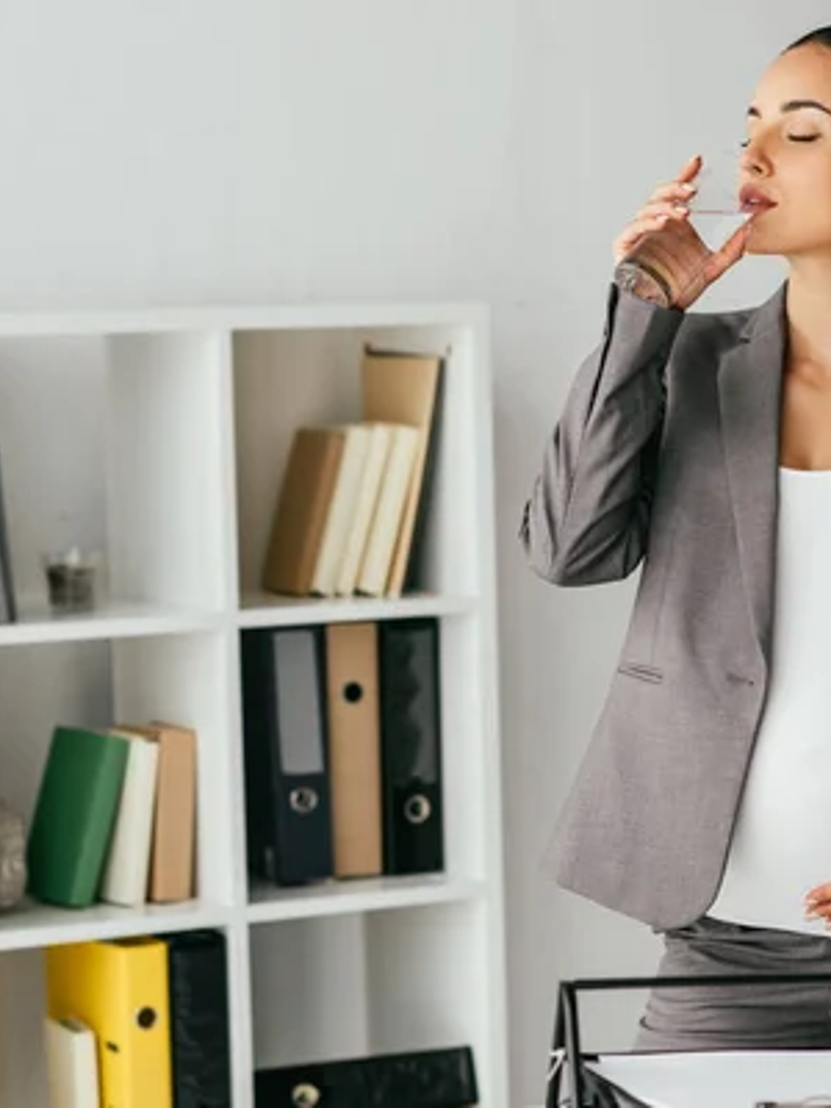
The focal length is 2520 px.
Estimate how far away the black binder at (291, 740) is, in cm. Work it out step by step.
Endpoints: (282, 629), (291, 886)
Actual size ≈ 32.9 cm
Size in pixels = √((291 - 282)² + (886 - 629)²) = 257 px
Depth = focal length × actual size / size in pixels = 2520 × 32.9 / 257 = 322.6 cm
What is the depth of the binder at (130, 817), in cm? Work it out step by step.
Endpoints: (134, 731), (124, 907)
Actual size ≈ 22.0 cm
Size in pixels = √((134 - 124)² + (907 - 731)²) = 176 px
Depth = focal length × actual size / size in pixels = 2520 × 22.0 / 176 = 315.0 cm
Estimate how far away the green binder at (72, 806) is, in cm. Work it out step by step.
Endpoints: (93, 729), (54, 907)
Actual size ≈ 22.9 cm
Size in pixels = √((93 - 54)² + (907 - 729)²) = 182 px
Depth = focal length × actual size / size in pixels = 2520 × 22.9 / 182 = 317.1 cm
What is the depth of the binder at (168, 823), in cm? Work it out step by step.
Endpoints: (169, 723), (173, 902)
Actual size ≈ 22.6 cm
Size in pixels = √((173 - 169)² + (902 - 723)²) = 179 px
Depth = focal length × actual size / size in pixels = 2520 × 22.6 / 179 = 318.2 cm
